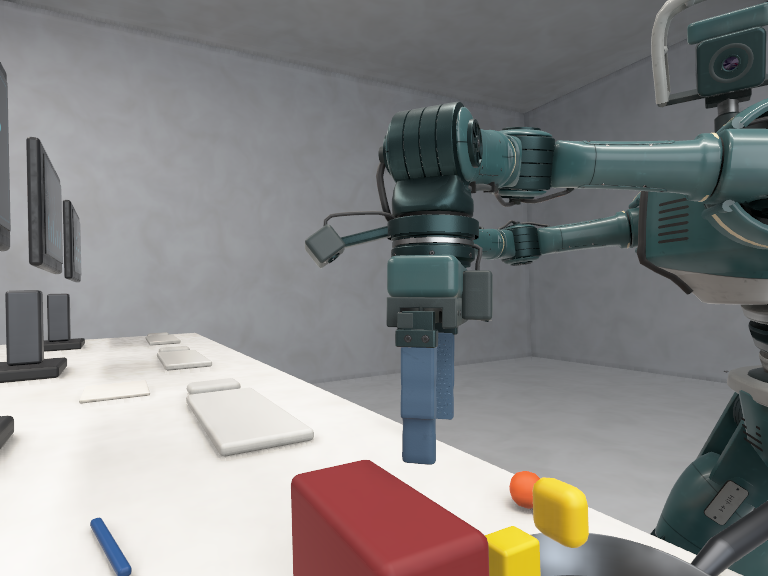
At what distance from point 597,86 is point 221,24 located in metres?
4.589

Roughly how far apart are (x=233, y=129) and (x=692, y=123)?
16.251ft

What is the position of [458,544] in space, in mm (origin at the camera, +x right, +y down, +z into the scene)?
(32, 110, 204)

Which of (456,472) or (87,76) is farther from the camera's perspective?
(87,76)

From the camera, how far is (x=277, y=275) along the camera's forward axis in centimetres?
531.6

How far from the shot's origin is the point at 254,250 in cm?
519.8

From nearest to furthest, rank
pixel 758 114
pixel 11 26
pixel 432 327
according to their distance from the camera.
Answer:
pixel 432 327
pixel 758 114
pixel 11 26

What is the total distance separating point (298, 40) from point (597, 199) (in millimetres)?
4114

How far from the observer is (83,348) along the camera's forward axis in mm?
2561

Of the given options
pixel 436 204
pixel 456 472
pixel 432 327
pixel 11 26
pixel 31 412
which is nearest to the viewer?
pixel 432 327

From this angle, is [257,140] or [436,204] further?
[257,140]

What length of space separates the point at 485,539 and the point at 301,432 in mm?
656

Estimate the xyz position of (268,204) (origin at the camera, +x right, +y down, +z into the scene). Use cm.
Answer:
(-128.7, -93.0, 528.4)

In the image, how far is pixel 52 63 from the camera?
14.240 feet

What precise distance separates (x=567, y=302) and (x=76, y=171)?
5.978 m

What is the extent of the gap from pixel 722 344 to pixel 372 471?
19.103ft

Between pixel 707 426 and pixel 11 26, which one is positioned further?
pixel 11 26

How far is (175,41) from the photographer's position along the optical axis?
191.04 inches

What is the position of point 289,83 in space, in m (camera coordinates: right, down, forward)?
(-1.082, -2.342, 5.432)

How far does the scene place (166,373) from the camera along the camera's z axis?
1.629 m

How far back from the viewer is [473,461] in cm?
71.2

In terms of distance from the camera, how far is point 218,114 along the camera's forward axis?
198.56 inches

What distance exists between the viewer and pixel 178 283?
15.805 feet
